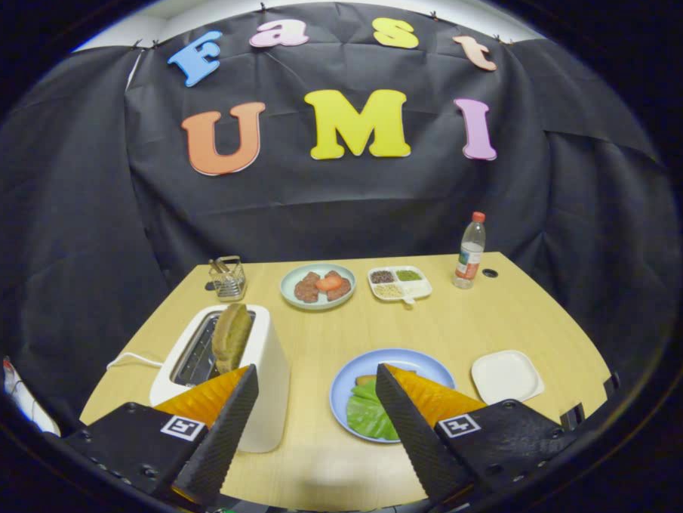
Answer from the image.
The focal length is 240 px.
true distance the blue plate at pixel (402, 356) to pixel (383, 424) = 16.1 centimeters
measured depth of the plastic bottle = 58.1 centimeters
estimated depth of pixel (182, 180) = 72.1 centimeters
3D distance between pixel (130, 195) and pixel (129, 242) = 21.8 centimeters
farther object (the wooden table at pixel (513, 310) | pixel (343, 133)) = pixel (343, 133)
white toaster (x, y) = (271, 364)
